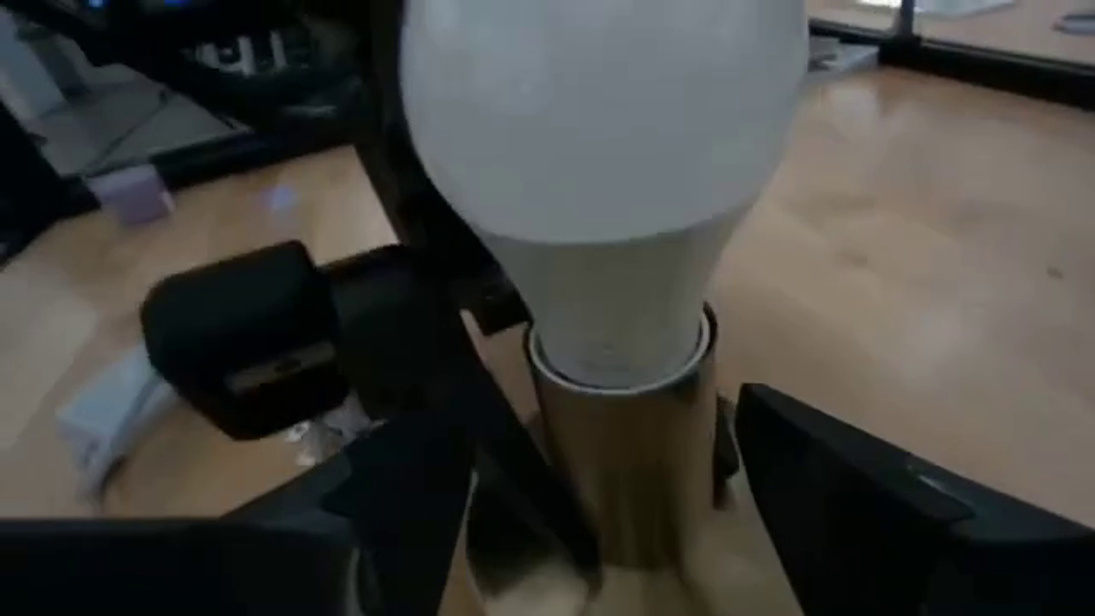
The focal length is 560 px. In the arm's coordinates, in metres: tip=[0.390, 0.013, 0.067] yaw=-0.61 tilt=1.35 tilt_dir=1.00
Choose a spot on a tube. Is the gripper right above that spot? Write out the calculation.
Tube: at (625, 452)
Spot straight below the gripper: (606, 407)
Offset right in the picture ~ 0.002 m
Offset up in the picture ~ 0.003 m
Picture right, in the arm's axes = (cos(yaw), sin(yaw)) = (cos(-0.61), sin(-0.61)) = (0.820, -0.573)
Picture up, in the arm's axes = (-sin(yaw), cos(yaw)) = (0.573, 0.820)
Move = offset right * picture right + offset up * picture up = 0.002 * (0.820, -0.573) + 0.003 * (0.573, 0.820) = (0.003, 0.001) m
New position = tip + move = (0.390, 0.013) + (0.003, 0.001) = (0.393, 0.014) m
Distance to move = sqrt(0.003**2 + 0.001**2) = 0.003 m
Lined up (within 0.02 m)? 0.003 < 0.02, so yes
